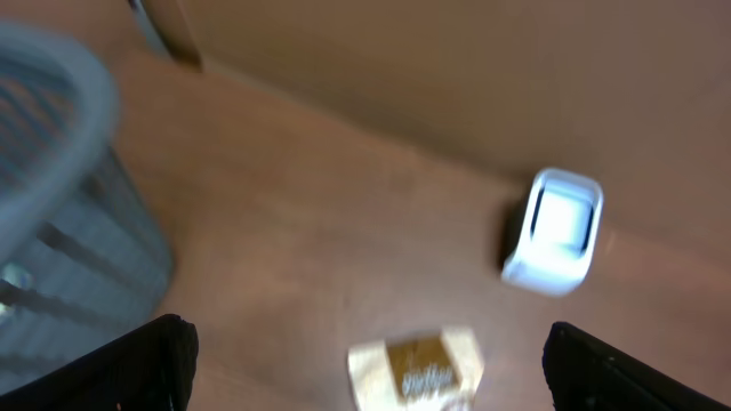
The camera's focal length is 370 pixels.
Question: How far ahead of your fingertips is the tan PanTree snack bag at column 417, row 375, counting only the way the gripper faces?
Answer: Approx. 0.214 meters.

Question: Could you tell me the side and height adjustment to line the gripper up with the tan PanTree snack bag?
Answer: Approximately 0.056 meters to the right and 0.274 meters down.

